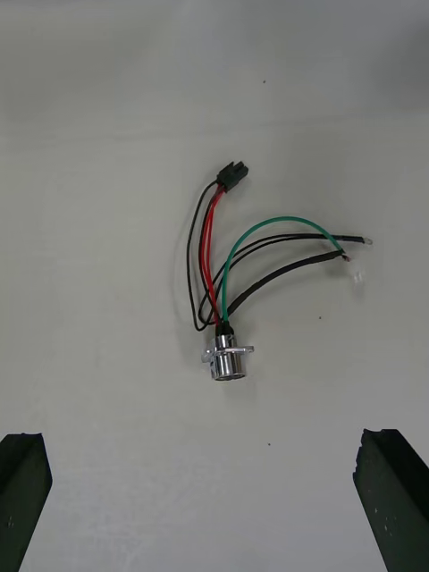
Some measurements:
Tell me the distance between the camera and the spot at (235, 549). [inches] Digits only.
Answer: 10.3
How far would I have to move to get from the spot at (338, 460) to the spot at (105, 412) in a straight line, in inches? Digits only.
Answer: 7.2
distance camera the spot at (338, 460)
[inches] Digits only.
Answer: 10.6
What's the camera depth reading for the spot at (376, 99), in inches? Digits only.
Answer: 11.7
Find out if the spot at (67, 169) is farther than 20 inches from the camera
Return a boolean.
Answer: false
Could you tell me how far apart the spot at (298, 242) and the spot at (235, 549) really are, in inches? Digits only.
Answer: 9.5
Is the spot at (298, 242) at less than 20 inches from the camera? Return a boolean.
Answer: true
